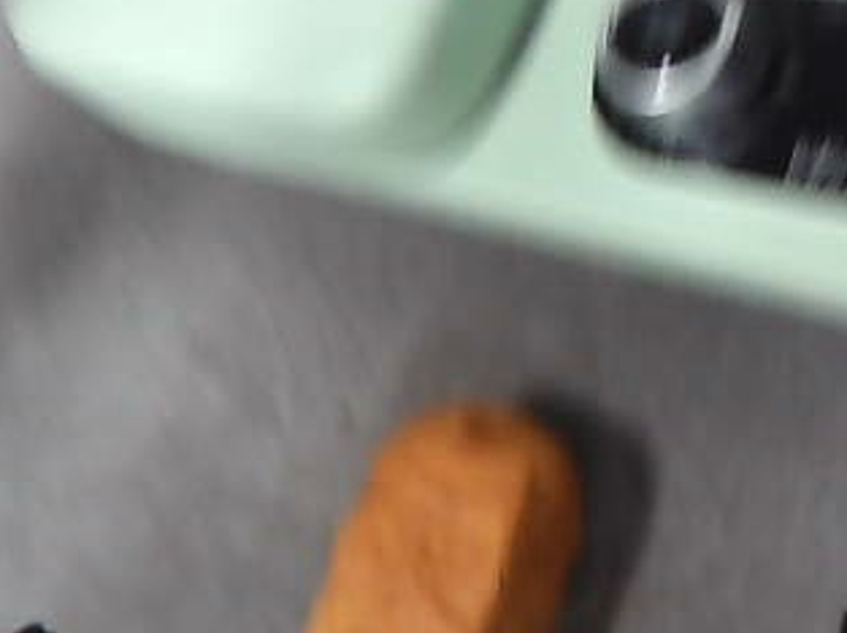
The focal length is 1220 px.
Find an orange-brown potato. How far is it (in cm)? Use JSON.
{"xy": [458, 547], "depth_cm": 28.5}
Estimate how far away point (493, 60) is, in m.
0.30
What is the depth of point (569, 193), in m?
0.28
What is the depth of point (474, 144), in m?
0.30
